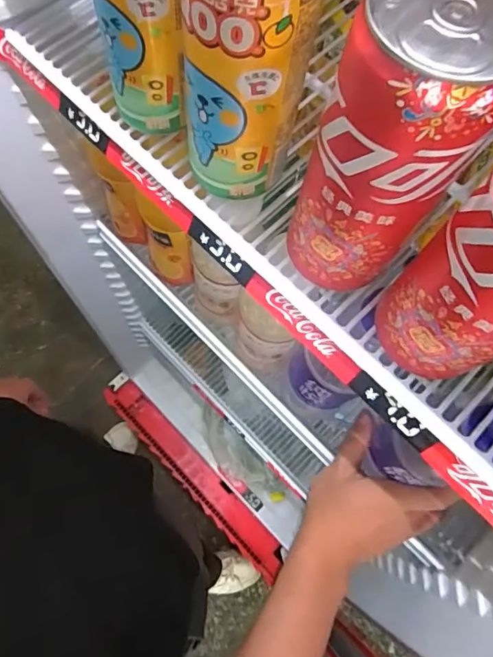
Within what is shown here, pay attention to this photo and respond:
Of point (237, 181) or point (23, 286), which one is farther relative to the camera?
point (23, 286)

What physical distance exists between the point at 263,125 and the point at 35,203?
13.88 inches

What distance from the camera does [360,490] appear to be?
423mm

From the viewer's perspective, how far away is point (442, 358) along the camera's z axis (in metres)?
0.227

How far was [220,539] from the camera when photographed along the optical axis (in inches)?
56.98

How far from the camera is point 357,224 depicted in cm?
20.6

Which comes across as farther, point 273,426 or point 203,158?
point 273,426

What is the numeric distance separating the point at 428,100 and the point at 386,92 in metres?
0.012

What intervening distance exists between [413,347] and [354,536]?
0.242 meters

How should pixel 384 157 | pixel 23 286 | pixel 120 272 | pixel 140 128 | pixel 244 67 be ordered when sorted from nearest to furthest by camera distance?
1. pixel 384 157
2. pixel 244 67
3. pixel 140 128
4. pixel 120 272
5. pixel 23 286

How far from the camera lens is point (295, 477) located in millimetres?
828

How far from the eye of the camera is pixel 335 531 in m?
0.419

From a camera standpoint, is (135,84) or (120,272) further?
(120,272)

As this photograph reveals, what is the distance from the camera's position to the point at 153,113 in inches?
10.85

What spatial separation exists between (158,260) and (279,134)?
10.47 inches

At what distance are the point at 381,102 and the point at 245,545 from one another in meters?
1.132

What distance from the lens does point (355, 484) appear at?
42.6 centimetres

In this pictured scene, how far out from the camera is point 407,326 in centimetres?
22.8

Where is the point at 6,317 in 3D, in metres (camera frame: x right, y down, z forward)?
(-0.814, -0.041, 1.591)

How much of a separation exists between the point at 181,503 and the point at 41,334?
0.708 m

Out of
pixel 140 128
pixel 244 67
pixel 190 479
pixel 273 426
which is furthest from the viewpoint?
pixel 190 479

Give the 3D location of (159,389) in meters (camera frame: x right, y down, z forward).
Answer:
(-0.216, 0.145, 1.182)

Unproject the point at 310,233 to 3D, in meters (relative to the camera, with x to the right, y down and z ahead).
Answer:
(0.030, -0.046, 0.234)
